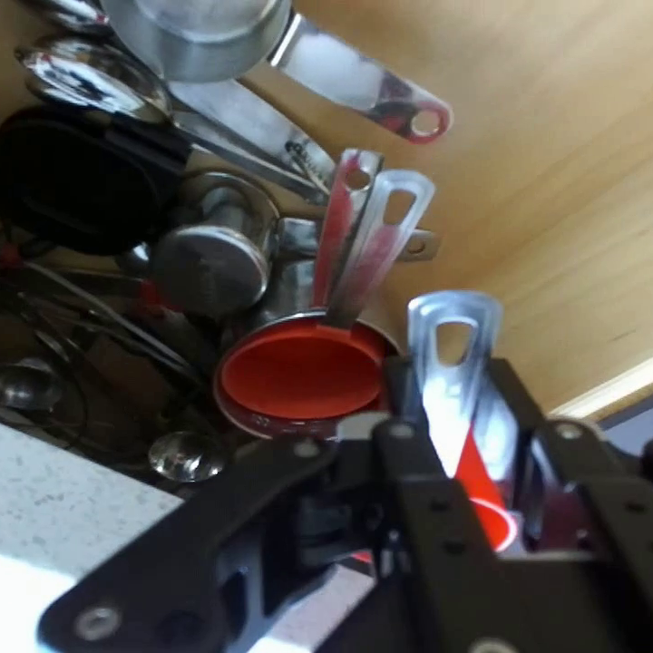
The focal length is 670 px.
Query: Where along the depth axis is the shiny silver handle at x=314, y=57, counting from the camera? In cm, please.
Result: ~20.3 centimeters
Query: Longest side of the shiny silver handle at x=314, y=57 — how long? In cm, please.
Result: ~6.0 centimeters
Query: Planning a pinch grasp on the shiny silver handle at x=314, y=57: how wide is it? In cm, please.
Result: ~1.6 centimeters
